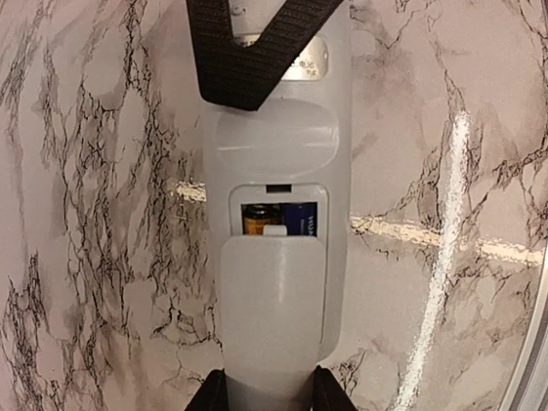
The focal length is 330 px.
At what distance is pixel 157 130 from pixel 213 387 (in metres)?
0.18

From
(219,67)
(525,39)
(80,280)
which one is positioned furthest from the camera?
(80,280)

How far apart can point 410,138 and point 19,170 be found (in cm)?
32.4

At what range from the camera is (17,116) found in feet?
0.81

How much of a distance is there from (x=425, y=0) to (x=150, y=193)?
0.23m

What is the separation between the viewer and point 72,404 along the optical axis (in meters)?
0.23

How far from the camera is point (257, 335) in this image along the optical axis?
79 millimetres

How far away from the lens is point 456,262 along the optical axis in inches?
6.92

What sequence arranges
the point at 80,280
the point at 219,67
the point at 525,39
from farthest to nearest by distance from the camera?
1. the point at 80,280
2. the point at 525,39
3. the point at 219,67

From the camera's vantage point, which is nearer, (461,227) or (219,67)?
(219,67)

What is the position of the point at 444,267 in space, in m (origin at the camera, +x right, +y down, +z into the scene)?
(0.102, 0.036, 0.177)

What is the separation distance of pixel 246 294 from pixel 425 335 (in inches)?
5.99

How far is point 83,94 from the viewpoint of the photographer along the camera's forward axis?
23.0 centimetres

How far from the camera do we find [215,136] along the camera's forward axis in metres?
0.08

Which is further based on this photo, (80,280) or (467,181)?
(80,280)

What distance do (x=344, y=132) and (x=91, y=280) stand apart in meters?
0.22

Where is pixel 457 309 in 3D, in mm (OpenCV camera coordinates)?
(113, 63, 174)

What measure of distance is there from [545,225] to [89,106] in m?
0.34

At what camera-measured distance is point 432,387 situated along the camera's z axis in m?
0.17

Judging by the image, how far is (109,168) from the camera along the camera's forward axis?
221 millimetres

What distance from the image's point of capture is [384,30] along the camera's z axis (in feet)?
0.62

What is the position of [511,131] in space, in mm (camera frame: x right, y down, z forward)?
(153, -48, 171)

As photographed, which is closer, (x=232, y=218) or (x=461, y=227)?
(x=232, y=218)
